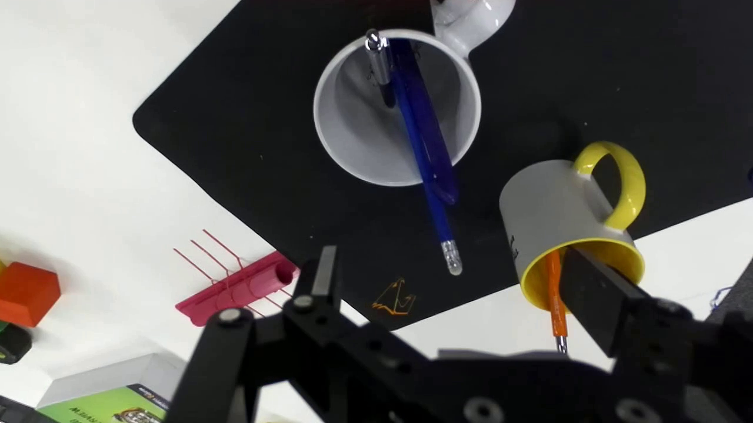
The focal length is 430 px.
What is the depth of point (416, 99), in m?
0.233
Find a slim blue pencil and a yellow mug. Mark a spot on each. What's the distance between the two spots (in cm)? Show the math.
Slim blue pencil: pixel (426, 171), depth ≈ 22.2 cm
Yellow mug: pixel (556, 214), depth ≈ 29.3 cm
Gap across the image ≈ 9.9 cm
Depth gap = 29.3 − 22.2 = 7.1 cm
Straight-line distance = √(gap across the image² + depth gap²) = √(9.9² + 7.1²) = 12.2 cm
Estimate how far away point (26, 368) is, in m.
0.685
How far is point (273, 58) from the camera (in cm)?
31.1
